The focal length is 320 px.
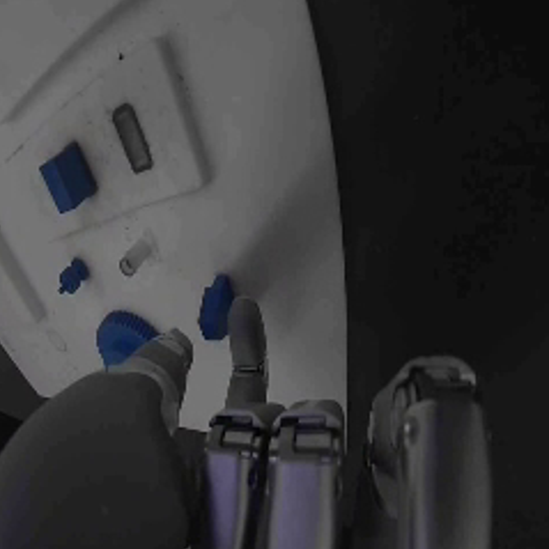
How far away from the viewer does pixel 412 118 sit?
0.362 feet

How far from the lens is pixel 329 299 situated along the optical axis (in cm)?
15.0

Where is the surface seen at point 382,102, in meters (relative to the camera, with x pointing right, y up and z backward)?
(0.041, 0.050, -0.111)

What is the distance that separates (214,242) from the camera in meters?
0.149

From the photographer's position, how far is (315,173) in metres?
0.123

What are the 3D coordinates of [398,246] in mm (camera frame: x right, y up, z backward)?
(53, 11, -135)

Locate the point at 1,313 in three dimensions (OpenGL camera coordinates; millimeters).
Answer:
(-243, -15, -209)

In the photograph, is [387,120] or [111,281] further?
[111,281]

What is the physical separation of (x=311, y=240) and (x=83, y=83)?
0.116 metres

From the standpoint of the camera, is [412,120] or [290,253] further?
[290,253]

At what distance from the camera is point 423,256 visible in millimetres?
134

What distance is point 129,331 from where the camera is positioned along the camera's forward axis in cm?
17.8

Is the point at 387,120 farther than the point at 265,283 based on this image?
No

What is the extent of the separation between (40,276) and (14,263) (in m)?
0.027

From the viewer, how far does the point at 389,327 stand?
0.505 ft

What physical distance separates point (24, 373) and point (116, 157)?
321 millimetres

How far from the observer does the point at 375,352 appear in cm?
16.3

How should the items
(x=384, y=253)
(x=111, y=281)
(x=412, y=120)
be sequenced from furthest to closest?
(x=111, y=281), (x=384, y=253), (x=412, y=120)

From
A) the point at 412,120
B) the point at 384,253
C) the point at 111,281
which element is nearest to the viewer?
the point at 412,120

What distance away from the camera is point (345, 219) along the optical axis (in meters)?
0.134

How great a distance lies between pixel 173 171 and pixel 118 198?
3.4 cm

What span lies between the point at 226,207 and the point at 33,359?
28.4 centimetres

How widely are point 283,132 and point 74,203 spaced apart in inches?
3.72
